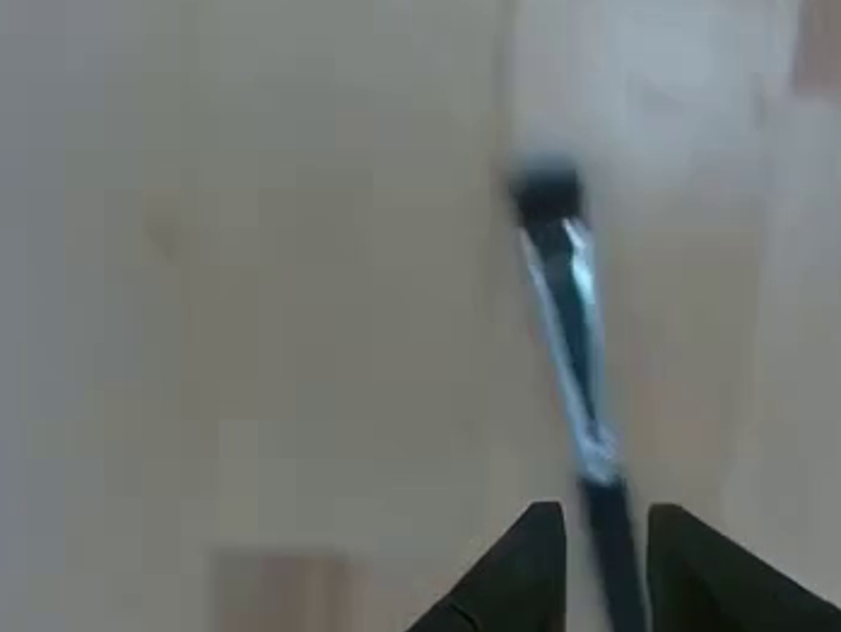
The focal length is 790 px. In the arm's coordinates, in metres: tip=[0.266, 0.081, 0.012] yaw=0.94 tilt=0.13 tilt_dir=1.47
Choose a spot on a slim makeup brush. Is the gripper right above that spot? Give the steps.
Slim makeup brush: pixel (589, 442)
Going straight down, the gripper lands at: (575, 458)
Error right in the image ≈ 0.002 m
Error up in the image ≈ 0.002 m
Image right, in the arm's axes = (cos(yaw), sin(yaw)) = (cos(0.94), sin(0.94)) = (0.590, 0.808)
Image up, in the arm's axes = (-sin(yaw), cos(yaw)) = (-0.808, 0.590)
Move = error right · image right + error up · image up = 0.002 · (0.590, 0.808) + 0.002 · (-0.808, 0.590) = (0.000, 0.003) m
Goal = tip + move = (0.266, 0.081) + (0.000, 0.003) = (0.266, 0.084) m
Distance to move = √(0.000² + 0.003²) = 0.003 m
Lined up (within 0.02 m)? 0.003 < 0.02, so yes
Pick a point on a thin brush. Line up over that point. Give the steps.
Thin brush: pixel (577, 391)
Going straight down, the gripper lands at: (575, 458)
Error right in the image ≈ 0.000 m
Error up in the image ≈ 0.011 m
Image right, in the arm's axes = (cos(yaw), sin(yaw)) = (cos(0.94), sin(0.94)) = (0.590, 0.808)
Image up, in the arm's axes = (-sin(yaw), cos(yaw)) = (-0.808, 0.590)
Move = error right · image right + error up · image up = 0.000 · (0.590, 0.808) + 0.011 · (-0.808, 0.590) = (-0.009, 0.006) m
Goal = tip + move = (0.266, 0.081) + (-0.009, 0.006) = (0.257, 0.087) m
Distance to move = √((-0.009)² + 0.006²) = 0.011 m
Lined up already (within 0.02 m)? 0.011 < 0.02, so yes
